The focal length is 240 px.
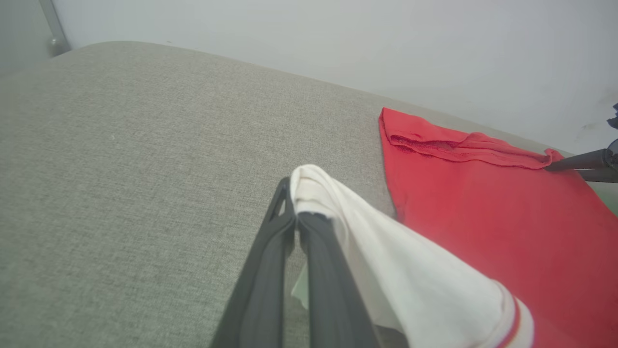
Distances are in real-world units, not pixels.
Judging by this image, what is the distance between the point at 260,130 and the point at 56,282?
182 mm

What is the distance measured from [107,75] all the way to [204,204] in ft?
0.76

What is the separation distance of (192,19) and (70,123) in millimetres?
426

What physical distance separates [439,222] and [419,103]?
476 mm

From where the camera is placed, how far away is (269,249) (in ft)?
0.22

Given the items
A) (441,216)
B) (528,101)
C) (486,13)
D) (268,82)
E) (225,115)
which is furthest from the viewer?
(528,101)

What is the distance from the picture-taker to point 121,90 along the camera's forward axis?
9.80 inches

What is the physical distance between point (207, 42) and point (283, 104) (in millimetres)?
380

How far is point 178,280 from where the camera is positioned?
13.5cm

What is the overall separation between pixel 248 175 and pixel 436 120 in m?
0.32

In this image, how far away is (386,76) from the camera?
56.2cm

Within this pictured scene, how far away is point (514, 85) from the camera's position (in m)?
0.55

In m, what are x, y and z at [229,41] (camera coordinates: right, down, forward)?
(-0.179, -0.285, 0.535)

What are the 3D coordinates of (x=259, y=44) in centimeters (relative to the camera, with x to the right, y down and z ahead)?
(-10.8, -27.7, 53.5)

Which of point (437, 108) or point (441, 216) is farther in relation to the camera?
point (437, 108)

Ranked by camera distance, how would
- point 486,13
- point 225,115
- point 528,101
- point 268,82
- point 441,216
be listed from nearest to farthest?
point 441,216 → point 225,115 → point 268,82 → point 486,13 → point 528,101

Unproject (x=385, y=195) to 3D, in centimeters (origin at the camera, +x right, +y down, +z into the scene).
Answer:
(7.1, 2.7, 21.4)

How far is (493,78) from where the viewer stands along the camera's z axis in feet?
1.79

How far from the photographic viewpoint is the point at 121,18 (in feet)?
1.70

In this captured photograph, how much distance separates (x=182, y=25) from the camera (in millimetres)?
520

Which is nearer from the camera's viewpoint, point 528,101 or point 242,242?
point 242,242

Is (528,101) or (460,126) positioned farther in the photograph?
(528,101)

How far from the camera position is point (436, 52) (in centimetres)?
52.0
